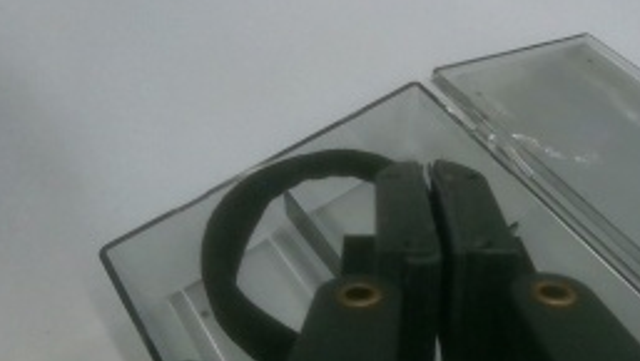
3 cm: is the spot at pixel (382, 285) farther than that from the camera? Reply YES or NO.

YES

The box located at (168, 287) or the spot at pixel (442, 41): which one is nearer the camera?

box located at (168, 287)

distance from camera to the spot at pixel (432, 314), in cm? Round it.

8

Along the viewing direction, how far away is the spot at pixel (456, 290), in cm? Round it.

7

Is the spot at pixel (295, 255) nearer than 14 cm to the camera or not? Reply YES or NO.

NO

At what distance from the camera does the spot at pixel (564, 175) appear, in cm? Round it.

18

